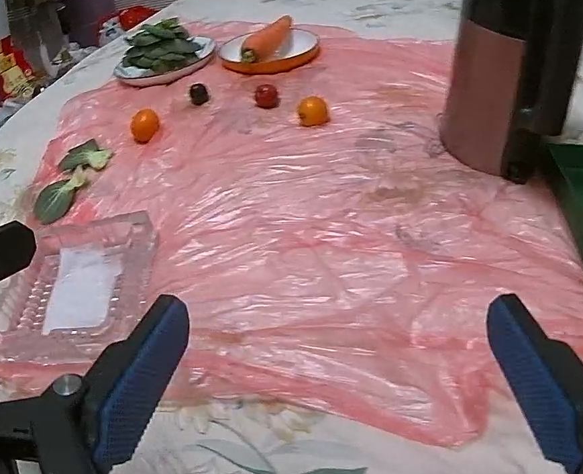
From the viewpoint of this photo, the dark fruit seen at <197, 95> is 54 cm away.
Looking through the camera, the carrot seen at <270, 36> is about 62 cm away.
From the lens, the red fruit seen at <268, 95> is about 51 cm away.
Of the spot at <390, 37> and the spot at <501, 13>, the one nearer the lens is the spot at <501, 13>.
In the comparison between the spot at <481, 208> and the spot at <87, 157>, the closer to the camera is the spot at <481, 208>.
The depth at the pink plastic sheet seen at <316, 217> is 36 cm.
In camera coordinates, the spot at <149, 215> has a depth of 39 cm.
